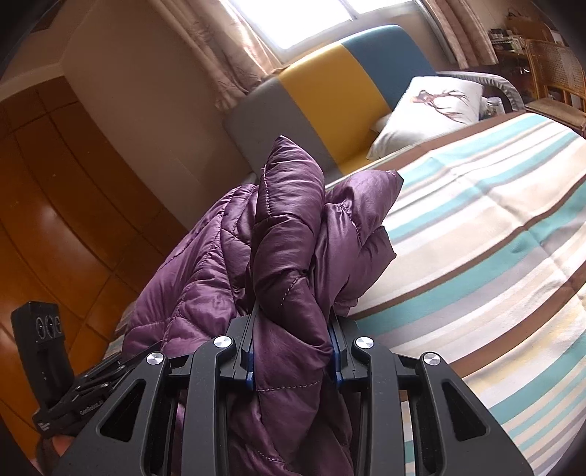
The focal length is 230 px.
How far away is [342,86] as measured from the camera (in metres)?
0.839

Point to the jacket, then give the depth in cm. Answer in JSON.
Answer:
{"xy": [288, 234], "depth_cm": 10.3}

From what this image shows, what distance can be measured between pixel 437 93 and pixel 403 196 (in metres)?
0.597

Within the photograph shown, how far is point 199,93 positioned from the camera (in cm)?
108.3

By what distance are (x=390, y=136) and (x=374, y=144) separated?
0.062m

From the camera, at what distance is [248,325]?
97mm

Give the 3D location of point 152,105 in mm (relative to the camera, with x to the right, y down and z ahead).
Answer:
(-962, -950, 1101)

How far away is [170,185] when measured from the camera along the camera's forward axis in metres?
1.523

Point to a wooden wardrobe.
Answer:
[54, 219]

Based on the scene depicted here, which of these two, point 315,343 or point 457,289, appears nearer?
point 315,343

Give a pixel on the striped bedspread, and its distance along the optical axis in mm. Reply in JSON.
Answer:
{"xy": [475, 256], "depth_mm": 157}

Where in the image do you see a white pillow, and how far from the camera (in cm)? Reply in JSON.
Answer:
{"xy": [431, 110], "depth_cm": 50.1}

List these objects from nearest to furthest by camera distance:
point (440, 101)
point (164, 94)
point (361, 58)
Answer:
point (440, 101) → point (361, 58) → point (164, 94)

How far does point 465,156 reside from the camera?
0.805 ft

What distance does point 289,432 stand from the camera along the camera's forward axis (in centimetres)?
6.7

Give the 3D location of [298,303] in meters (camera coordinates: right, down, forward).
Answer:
(0.002, 0.024, 0.089)

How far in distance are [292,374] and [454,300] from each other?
148 millimetres

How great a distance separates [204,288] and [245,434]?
0.090 m

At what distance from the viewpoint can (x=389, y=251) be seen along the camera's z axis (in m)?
0.139

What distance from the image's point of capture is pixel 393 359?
7.1 cm
